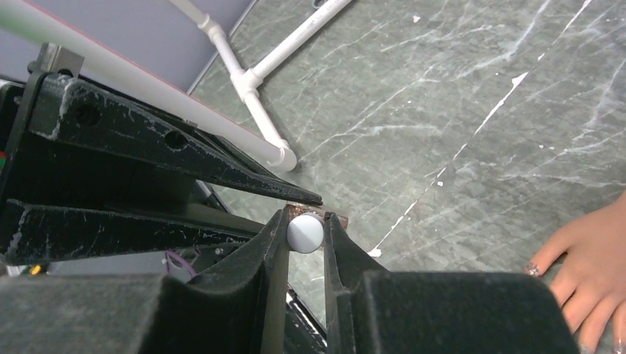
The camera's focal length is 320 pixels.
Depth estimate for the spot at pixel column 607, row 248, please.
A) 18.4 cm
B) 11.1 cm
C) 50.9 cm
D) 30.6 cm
D
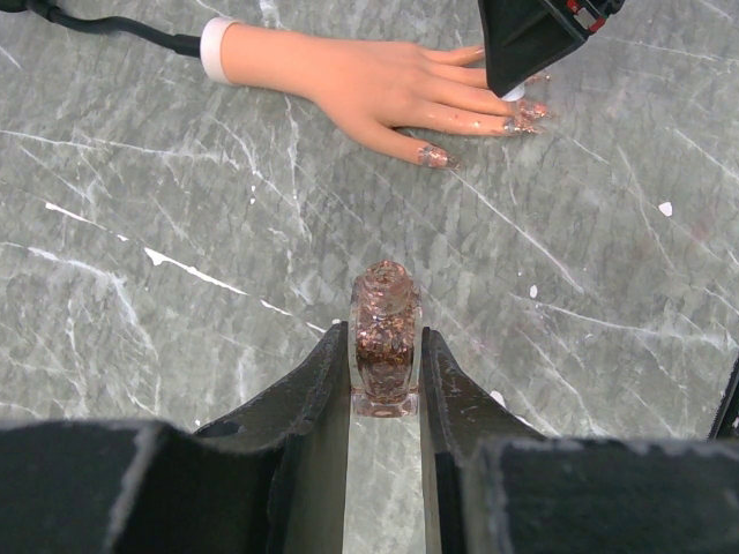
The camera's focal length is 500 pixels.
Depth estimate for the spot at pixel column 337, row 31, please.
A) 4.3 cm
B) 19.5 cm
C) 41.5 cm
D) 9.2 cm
C
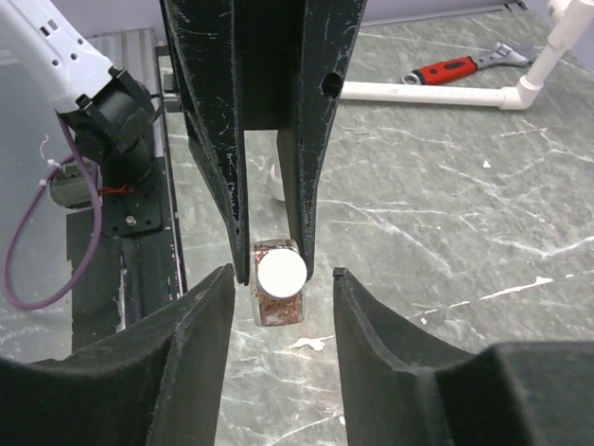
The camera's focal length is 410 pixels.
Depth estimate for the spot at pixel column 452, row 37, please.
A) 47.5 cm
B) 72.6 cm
B
